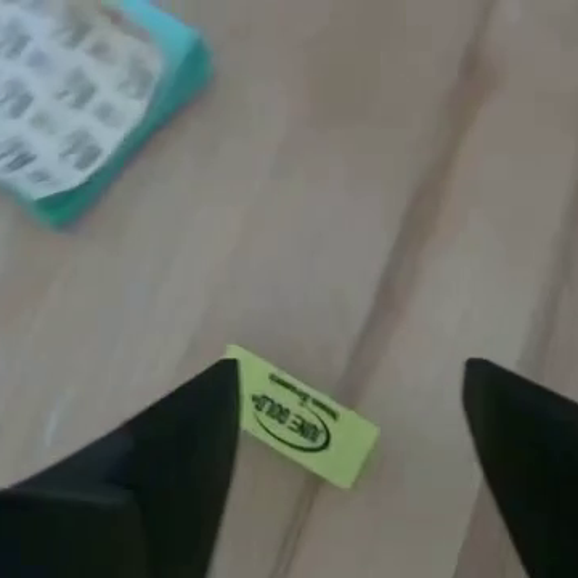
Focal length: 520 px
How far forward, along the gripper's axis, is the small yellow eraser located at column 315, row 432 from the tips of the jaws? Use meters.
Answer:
0.027
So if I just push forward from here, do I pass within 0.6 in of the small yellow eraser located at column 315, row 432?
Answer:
Nope.
